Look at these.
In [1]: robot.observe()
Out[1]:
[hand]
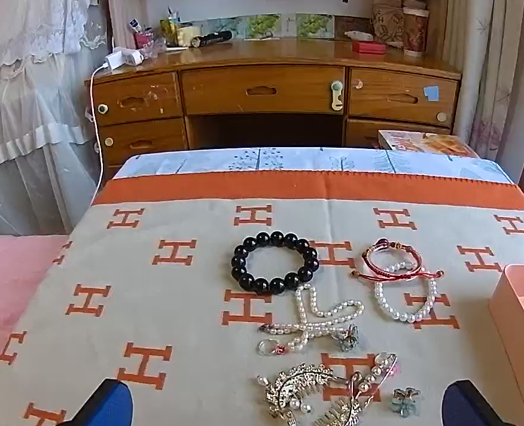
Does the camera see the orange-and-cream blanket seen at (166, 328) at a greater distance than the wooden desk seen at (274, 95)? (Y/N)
N
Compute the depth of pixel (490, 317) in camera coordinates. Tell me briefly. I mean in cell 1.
29.5 cm.
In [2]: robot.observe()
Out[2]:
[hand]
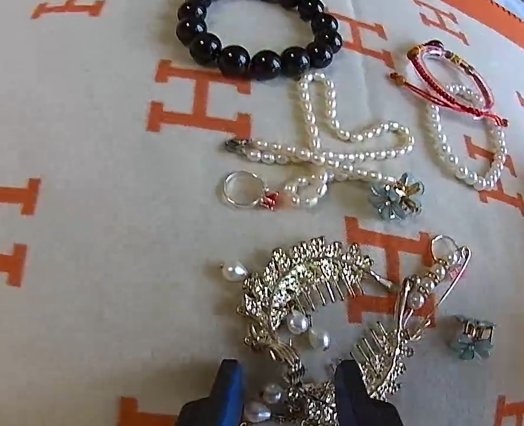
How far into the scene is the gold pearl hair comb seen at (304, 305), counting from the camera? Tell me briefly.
13.7 cm, roughly.
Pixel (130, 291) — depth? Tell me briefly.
Around 12.5 cm.
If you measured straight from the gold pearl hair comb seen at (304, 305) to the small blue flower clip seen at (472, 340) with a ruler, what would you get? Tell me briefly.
Somewhere around 8.0 cm.
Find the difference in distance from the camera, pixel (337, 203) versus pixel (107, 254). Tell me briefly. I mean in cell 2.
Roughly 2.9 cm.
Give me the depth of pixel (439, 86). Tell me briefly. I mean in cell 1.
I'd say 96.0 cm.
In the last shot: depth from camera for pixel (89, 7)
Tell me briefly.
The camera is 17.4 cm from pixel (89, 7).
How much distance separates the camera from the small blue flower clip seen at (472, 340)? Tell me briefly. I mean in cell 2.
It's roughly 13.7 cm from the lens.
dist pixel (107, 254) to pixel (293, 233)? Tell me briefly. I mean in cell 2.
About 7.3 cm, straight-line.
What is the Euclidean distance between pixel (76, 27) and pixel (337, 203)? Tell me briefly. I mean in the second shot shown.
It's about 16.8 cm.
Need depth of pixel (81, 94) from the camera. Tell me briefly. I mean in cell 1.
That's 119.2 cm.
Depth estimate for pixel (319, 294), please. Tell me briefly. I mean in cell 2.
Looks like 13.9 cm.
